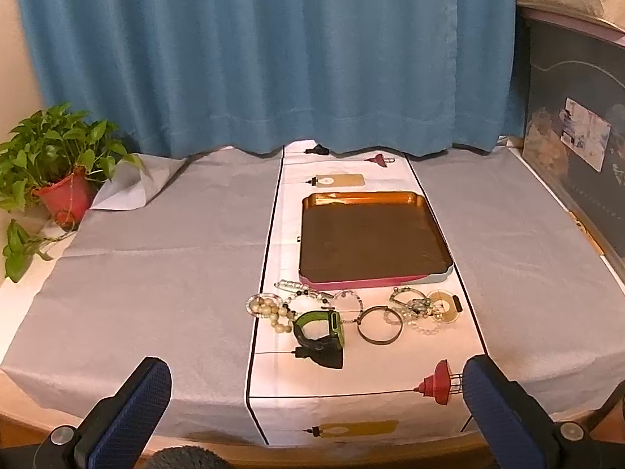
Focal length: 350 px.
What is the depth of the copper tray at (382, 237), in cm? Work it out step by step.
Real size ≈ 26.2 cm
Edges: (301, 241), (442, 238)
Apparent size = sqrt((442 - 301)^2 + (241 - 238)^2) = 141 px
Depth = focal length * real size / apparent size = 350 * 26.2 / 141 = 65.0 cm
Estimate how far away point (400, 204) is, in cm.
70.6
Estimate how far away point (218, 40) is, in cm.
70.3
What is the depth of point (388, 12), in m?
0.61
